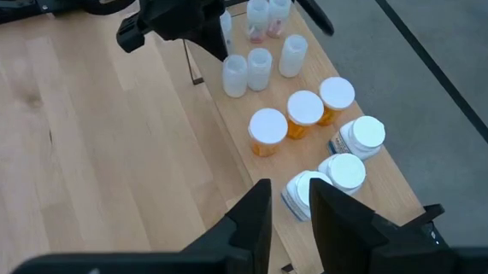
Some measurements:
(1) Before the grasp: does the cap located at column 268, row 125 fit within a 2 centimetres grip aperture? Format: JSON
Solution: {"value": false}
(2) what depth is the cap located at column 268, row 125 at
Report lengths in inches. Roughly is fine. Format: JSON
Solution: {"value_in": 13}
